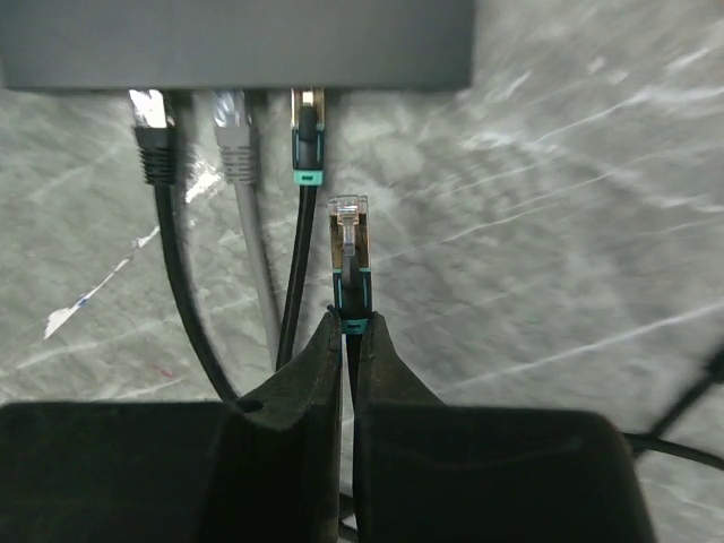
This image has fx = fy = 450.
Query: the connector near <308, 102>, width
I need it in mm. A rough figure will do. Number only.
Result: 11
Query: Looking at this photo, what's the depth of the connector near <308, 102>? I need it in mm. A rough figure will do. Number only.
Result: 159
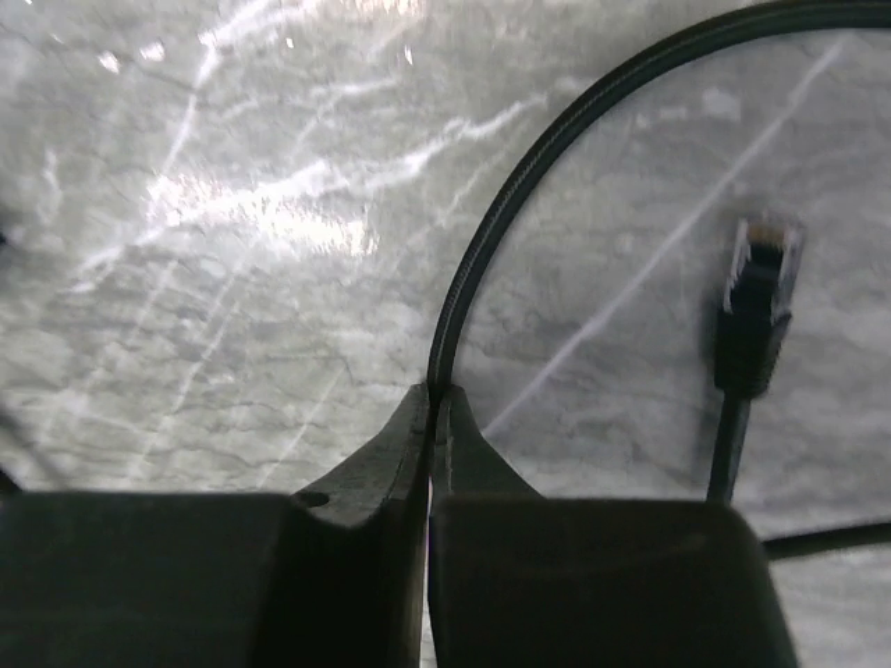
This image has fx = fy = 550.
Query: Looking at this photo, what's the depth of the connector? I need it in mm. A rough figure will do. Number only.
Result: 121
